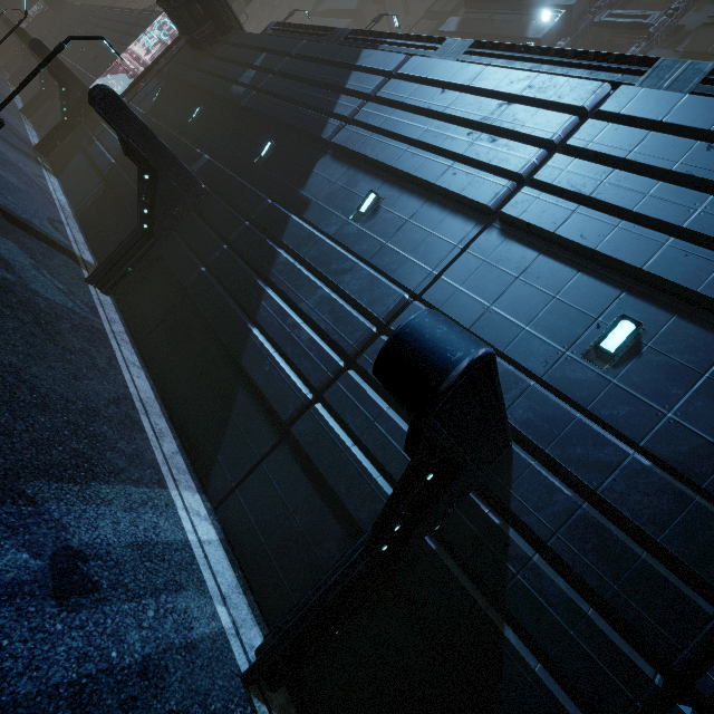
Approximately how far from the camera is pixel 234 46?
674 inches

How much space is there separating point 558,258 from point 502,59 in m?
6.86

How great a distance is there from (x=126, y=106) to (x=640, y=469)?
13.8 meters

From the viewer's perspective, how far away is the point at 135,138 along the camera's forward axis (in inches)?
398

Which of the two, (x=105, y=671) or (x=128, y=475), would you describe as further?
(x=128, y=475)

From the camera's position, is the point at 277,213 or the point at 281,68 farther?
the point at 281,68

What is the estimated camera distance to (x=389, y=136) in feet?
31.4

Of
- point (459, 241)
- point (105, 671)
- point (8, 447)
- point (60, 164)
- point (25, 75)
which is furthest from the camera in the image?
point (25, 75)

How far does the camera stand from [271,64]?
14.3m

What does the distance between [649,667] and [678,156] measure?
7497 mm

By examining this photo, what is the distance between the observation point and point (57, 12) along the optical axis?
1917 inches

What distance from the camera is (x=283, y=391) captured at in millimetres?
7457

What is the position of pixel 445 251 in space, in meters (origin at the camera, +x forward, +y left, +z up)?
(7.48, -1.86, 2.21)

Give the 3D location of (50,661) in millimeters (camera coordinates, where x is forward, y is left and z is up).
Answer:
(3521, 3021, -2999)

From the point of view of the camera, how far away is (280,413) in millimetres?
7266

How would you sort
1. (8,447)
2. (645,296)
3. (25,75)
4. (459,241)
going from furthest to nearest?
(25,75) > (459,241) > (645,296) > (8,447)

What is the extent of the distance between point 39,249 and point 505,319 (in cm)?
1339

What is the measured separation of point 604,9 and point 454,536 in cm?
3426

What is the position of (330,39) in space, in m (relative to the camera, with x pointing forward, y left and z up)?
(13.99, 1.03, 12.44)

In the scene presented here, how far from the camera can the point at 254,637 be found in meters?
5.59

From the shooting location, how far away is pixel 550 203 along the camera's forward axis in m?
6.69

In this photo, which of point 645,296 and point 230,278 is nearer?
point 645,296

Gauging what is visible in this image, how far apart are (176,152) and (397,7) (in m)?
42.8
